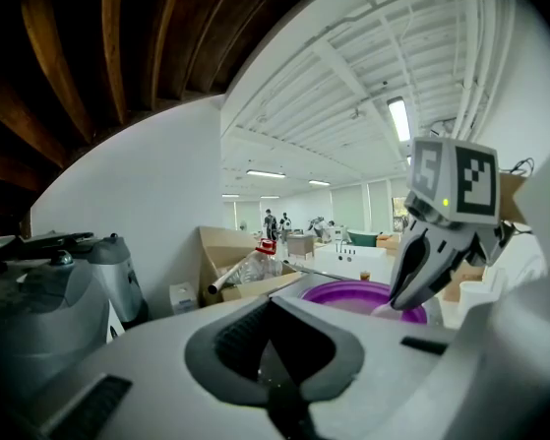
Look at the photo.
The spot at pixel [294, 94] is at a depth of 4.9 ft.
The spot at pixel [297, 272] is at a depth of 3.0 ft.
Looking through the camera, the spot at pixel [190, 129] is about 3.7 ft away.
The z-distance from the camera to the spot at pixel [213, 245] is 3.6 ft.
